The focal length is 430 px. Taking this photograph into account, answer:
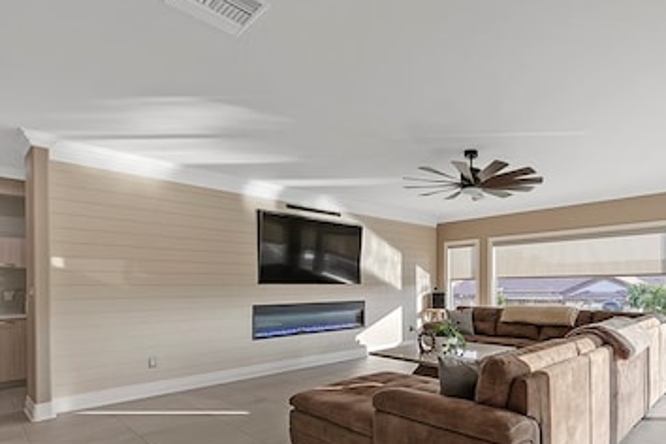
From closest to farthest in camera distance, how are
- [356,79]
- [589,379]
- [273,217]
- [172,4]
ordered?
[589,379], [172,4], [356,79], [273,217]

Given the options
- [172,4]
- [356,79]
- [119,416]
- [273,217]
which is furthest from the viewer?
[273,217]

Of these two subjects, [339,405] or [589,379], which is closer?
[589,379]

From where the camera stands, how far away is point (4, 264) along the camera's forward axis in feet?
20.0

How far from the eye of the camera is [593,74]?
2.69 metres

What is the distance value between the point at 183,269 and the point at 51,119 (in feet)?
6.35

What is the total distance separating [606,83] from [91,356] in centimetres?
530

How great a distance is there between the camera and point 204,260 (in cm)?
574

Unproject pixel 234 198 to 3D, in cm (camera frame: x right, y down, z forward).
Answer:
(-115, -23, 608)

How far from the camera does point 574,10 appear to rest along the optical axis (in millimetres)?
2130

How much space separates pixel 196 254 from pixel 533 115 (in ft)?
13.7

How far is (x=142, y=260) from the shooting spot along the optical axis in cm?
530

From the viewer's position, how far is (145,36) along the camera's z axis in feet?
9.47

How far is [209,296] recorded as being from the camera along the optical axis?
18.8 feet

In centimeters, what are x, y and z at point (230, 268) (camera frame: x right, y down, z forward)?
(-121, 66, 595)

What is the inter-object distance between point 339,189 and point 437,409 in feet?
15.5

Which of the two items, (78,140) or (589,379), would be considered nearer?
(589,379)

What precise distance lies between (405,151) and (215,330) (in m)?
3.24

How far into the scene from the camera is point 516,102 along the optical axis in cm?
322

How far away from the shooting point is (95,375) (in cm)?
483

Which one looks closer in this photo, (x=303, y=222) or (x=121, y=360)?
(x=121, y=360)

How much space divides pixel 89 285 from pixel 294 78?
3216 mm

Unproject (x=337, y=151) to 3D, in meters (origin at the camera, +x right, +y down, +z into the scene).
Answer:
(0.13, -0.70, 4.78)
